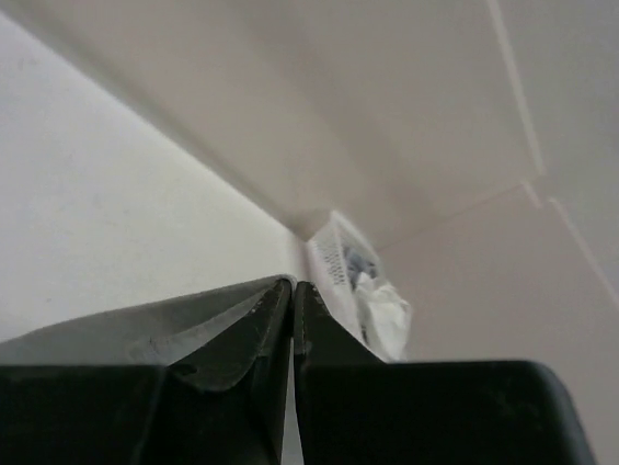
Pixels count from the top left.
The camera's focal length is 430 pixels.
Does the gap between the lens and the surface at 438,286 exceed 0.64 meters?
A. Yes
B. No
A
